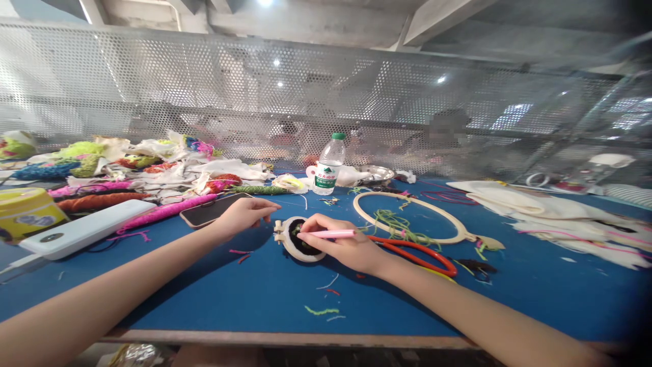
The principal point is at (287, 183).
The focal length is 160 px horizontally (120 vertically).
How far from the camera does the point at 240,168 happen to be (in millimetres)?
555

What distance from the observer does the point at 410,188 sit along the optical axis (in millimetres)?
592

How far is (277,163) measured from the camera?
750mm

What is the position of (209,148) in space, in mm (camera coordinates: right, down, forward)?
(-277, -165, 579)

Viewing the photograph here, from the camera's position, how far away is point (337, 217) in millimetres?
374

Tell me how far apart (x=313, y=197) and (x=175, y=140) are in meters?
0.507

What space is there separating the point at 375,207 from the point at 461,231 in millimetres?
172

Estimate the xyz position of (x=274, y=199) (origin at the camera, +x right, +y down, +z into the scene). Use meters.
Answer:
(-0.032, 0.058, 0.428)

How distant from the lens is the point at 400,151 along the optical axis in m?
1.255

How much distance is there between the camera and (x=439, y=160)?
978mm

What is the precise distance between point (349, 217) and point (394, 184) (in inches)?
14.42

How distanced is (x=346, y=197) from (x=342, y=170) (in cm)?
14.0

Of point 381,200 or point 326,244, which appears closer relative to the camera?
point 326,244

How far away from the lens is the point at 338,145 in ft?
1.330

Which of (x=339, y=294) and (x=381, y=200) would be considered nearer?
(x=339, y=294)

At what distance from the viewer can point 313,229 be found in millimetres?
253

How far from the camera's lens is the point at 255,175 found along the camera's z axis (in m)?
0.524

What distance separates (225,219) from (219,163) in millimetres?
367

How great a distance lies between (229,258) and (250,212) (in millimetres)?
95

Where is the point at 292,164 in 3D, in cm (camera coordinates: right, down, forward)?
(2.5, -11.2, 73.4)
